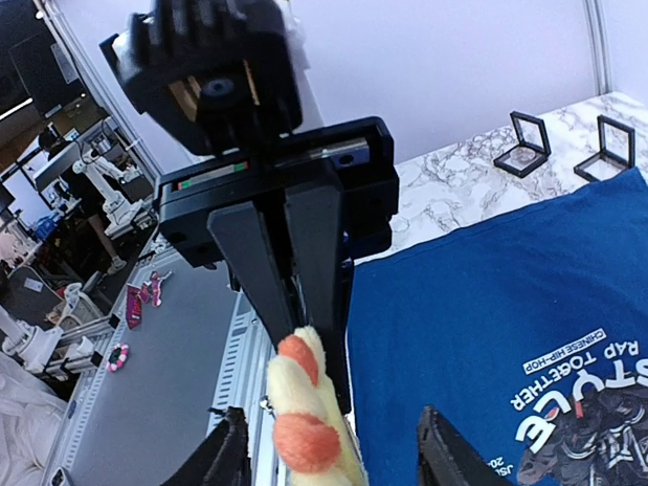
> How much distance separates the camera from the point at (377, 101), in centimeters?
It's 65.5 centimeters away.
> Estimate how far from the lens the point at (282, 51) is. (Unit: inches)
Approximately 2.5 inches.
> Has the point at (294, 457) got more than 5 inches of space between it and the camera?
no
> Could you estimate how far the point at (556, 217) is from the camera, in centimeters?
Close to 40.5 centimeters.
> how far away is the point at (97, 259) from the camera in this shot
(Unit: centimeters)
Its depth is about 353.4 centimeters.
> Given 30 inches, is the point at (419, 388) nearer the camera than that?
yes
